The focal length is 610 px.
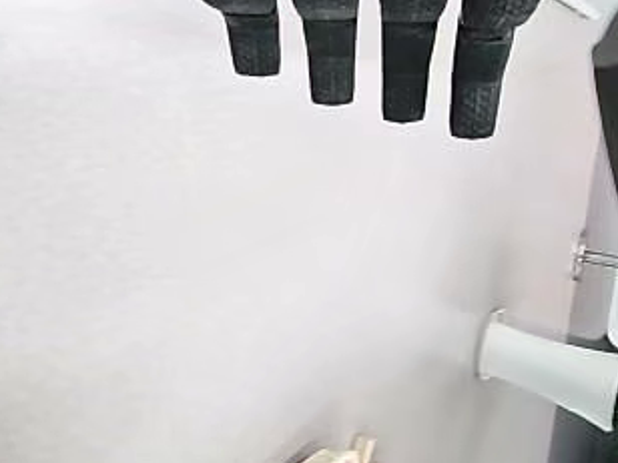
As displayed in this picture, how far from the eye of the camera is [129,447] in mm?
871

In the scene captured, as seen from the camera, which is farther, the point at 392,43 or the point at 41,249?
the point at 41,249

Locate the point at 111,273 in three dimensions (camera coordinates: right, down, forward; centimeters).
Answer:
(-23.4, 4.6, 77.1)

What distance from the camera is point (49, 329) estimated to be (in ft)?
2.378

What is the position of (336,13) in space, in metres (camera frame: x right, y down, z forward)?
(0.006, -0.048, 0.129)

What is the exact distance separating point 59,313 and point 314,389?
61.4 centimetres

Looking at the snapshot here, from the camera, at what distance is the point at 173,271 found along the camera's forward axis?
850 millimetres

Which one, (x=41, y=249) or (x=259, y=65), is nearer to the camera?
(x=259, y=65)

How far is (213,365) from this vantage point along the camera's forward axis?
0.969 meters

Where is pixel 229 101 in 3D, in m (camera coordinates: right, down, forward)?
(-0.108, -0.185, 0.848)

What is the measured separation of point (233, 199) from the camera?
90.9 centimetres

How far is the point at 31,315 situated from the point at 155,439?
0.298 m

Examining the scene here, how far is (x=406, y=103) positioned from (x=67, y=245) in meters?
0.631

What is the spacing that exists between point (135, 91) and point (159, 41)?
2.69 inches

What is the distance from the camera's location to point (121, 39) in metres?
0.691

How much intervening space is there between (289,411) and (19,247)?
0.652m

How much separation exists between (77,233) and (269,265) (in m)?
0.364

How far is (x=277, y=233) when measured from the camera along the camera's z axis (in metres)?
1.014

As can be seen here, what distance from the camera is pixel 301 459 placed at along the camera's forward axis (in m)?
1.252

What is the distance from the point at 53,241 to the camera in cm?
69.6

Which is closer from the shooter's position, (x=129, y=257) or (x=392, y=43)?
(x=392, y=43)
